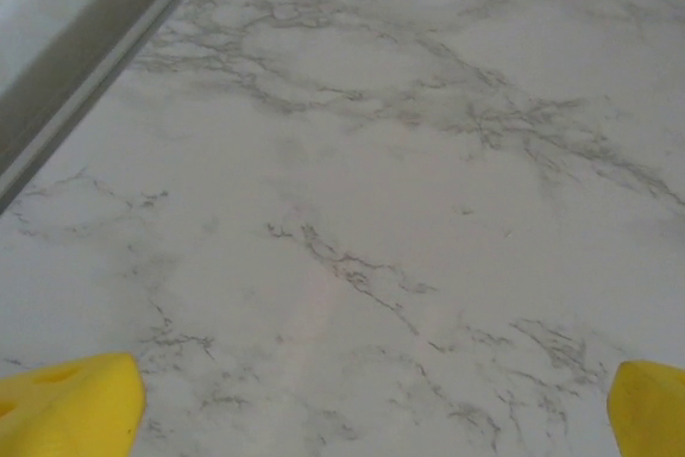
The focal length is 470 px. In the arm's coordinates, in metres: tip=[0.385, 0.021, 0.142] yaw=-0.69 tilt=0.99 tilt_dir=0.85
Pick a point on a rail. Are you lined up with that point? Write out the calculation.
Rail: at (89, 61)
Where the gripper would land if lowered vertically: (366, 432)
Offset right in the image ≈ -0.203 m
Offset up in the image ≈ 0.244 m
Image right, in the arm's axes = (cos(yaw), sin(yaw)) = (cos(-0.69), sin(-0.69)) = (0.771, -0.637)
Image up, in the arm's axes = (-sin(yaw), cos(yaw)) = (0.637, 0.771)
Move = offset right × image right + offset up × image up = -0.203 × (0.771, -0.637) + 0.244 × (0.637, 0.771) = (-0.001, 0.317) m
Goal = tip + move = (0.385, 0.021) + (-0.001, 0.317) = (0.384, 0.338) m
Length of the move = √((-0.001)² + 0.317²) = 0.317 m
Lined up (within 0.02 m)? 0.317 ≥ 0.02, so no
